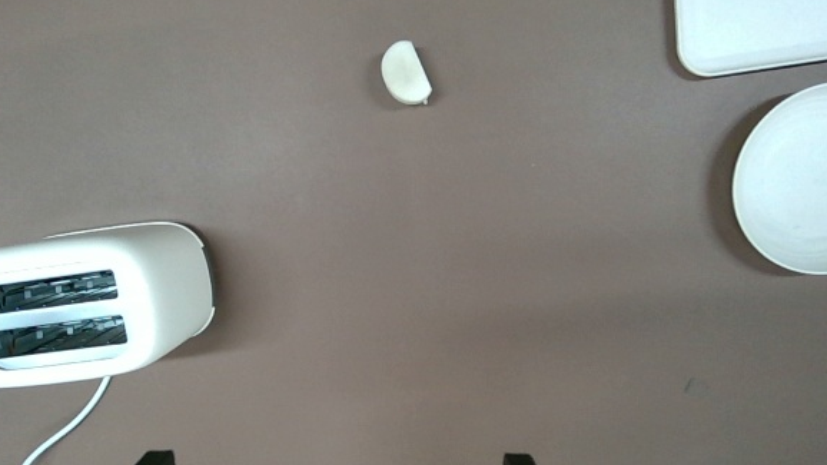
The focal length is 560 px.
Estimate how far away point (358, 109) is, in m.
0.609
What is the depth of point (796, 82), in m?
0.586
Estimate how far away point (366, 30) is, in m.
0.596
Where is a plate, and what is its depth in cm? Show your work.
Pixel: (780, 170)
Endpoints: (779, 105), (779, 263)
Apparent size = 263 - 105 = 158 px
True size: about 16.8 cm
Distance = focal length * true size / apparent size = 560 * 16.8 / 158 = 59.5 cm
